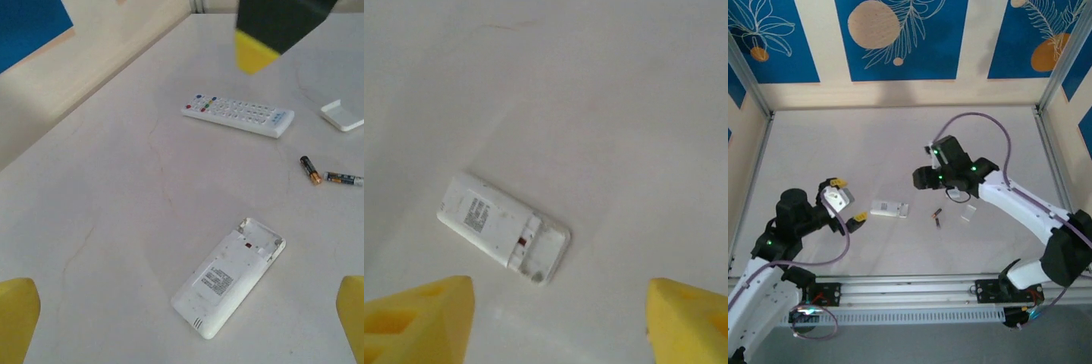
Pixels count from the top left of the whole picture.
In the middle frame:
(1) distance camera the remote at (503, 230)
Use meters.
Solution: 0.269 meters.
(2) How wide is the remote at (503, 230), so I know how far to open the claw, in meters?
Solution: 0.055 meters.
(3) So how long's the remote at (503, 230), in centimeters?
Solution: 12.5 centimeters.
